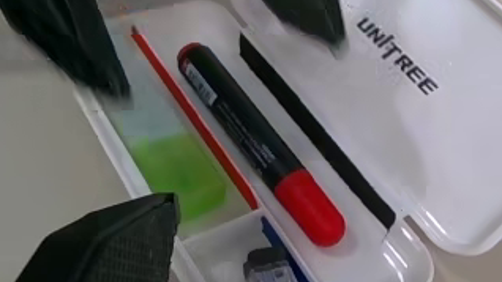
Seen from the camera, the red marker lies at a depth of 10 inches.
